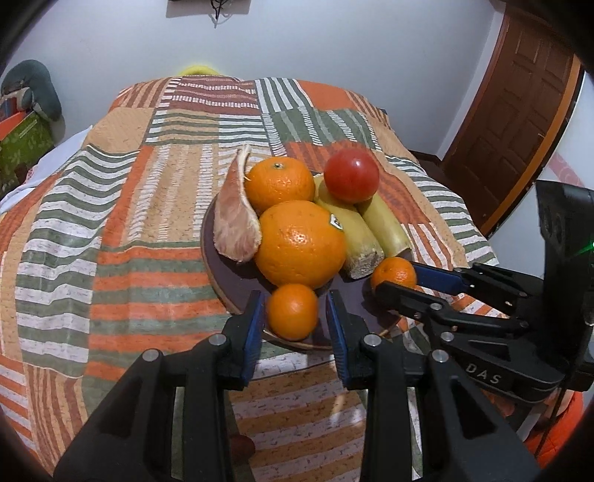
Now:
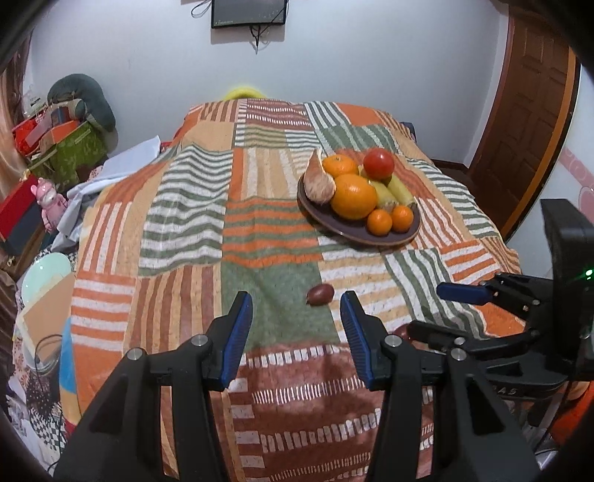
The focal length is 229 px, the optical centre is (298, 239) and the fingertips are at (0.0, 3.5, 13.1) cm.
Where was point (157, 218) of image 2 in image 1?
[25, 280]
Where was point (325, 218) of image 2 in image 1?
[244, 290]
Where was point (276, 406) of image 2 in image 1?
out of view
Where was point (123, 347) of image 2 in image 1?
out of view
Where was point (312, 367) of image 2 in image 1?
out of view
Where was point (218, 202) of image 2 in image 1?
[86, 255]
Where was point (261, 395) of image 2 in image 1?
out of view
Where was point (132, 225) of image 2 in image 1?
[6, 291]
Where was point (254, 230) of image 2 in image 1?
[129, 313]
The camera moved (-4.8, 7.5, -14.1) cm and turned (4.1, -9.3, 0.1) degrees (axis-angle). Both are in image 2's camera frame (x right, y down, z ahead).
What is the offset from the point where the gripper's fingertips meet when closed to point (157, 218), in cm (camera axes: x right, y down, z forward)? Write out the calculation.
Same point in image 1: (25, 280)
Lens distortion: too large to triangulate
Depth ≈ 26.5 cm
Right of the camera ≈ -19.0 cm
Down from the camera ≈ -2.8 cm
Offset = (right, down, depth) − fingertips = (-19.0, -2.8, 26.5) − (0.0, 3.5, 13.1) = (-19.0, -6.3, 13.4) cm
If I closed now, would that point be between the fingertips? no
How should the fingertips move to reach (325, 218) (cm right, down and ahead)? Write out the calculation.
Same point in image 1: (244, 290)
Lens distortion: small
With the camera's turn undone = (244, 290) rotated by (-4.1, 9.3, -0.1) degrees = (282, 306)
Parallax in y = 306 − 218 = 88 px
Pixels from centre = 306 − 239 = 67 px
Depth = (focal length × move down − pixels from centre × move ahead) / parallax = (229 × 7.5 − 67 × (-14.1)) / 88 = (1717.5 − (-944.7)) / 88 = 2662.2 / 88 = 30.3 cm
Right of the camera = (x − centre x) × depth / focal length = (325 − 298) × 30.3 / 229 = 3.6 cm
Down from the camera = (y − centre y) × depth / focal length = (218 − 239) × 30.3 / 229 = -2.8 cm
Offset = (right, down, depth) − fingertips = (3.6, -2.8, 30.3) − (0.0, 3.5, 13.1) = (3.6, -6.3, 17.2) cm
If I closed now, would that point be between the fingertips? no
